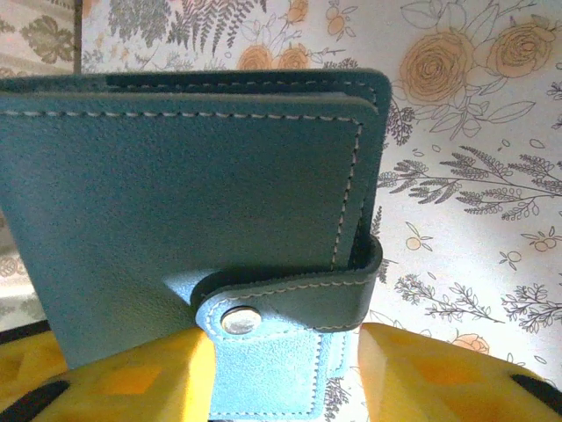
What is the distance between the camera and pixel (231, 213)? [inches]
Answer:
2.6 in
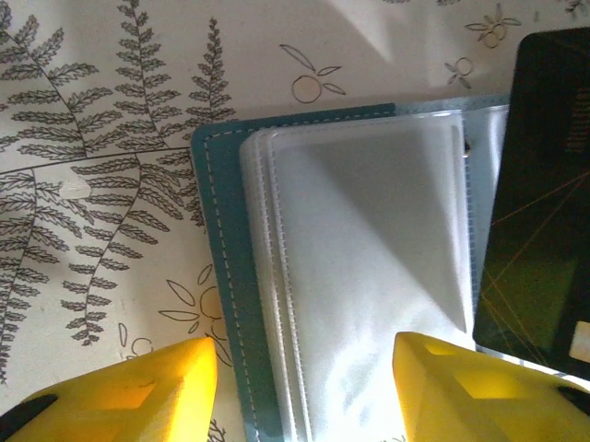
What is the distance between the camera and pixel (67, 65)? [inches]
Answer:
3.5 in
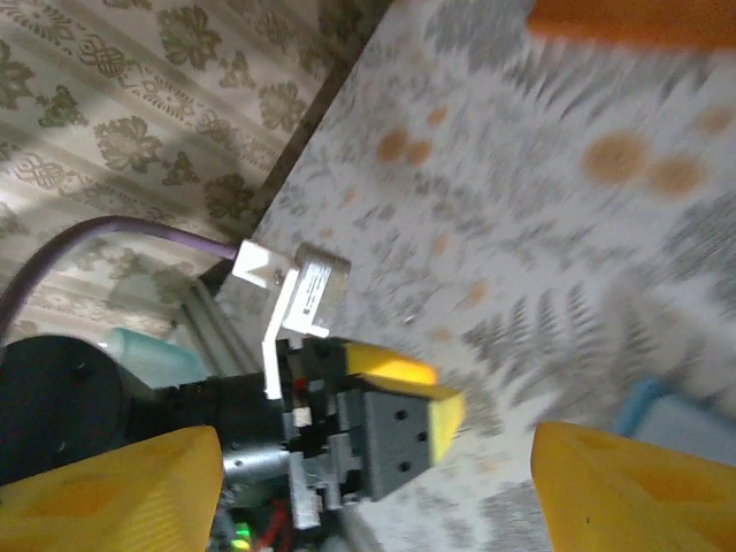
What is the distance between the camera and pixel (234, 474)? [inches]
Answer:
8.6 in
